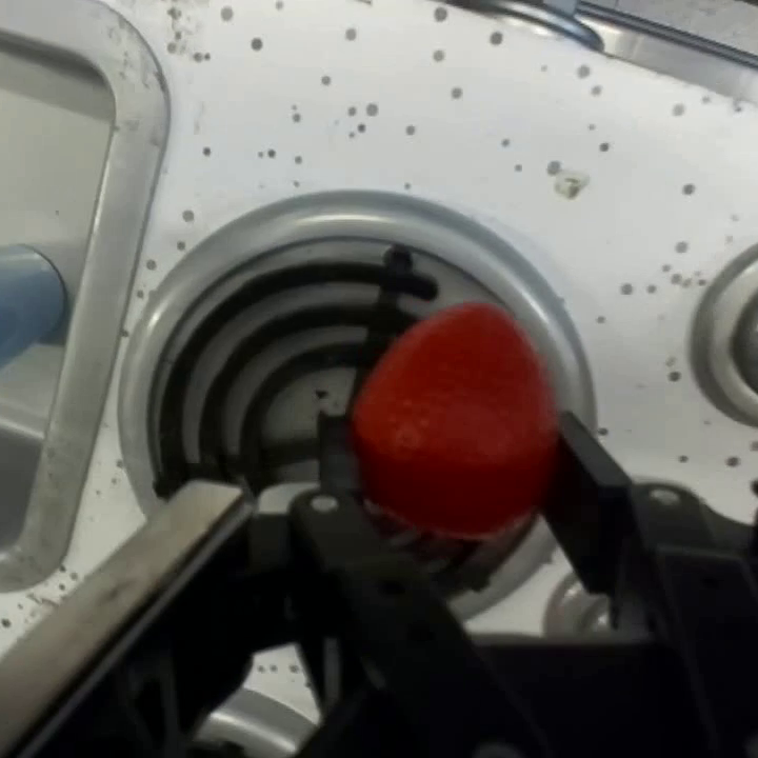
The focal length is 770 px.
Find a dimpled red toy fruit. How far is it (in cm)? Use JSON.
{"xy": [452, 414], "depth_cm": 14.8}
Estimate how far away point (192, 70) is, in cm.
20.7
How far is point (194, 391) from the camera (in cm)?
22.9
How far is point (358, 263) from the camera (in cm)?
21.4
